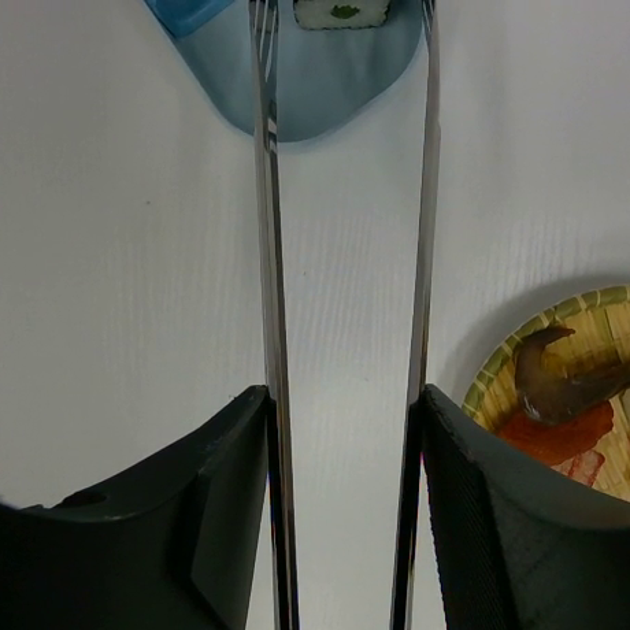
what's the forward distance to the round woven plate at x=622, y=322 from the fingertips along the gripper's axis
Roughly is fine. 0.10 m
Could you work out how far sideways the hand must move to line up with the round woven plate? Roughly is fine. 0.14 m to the right
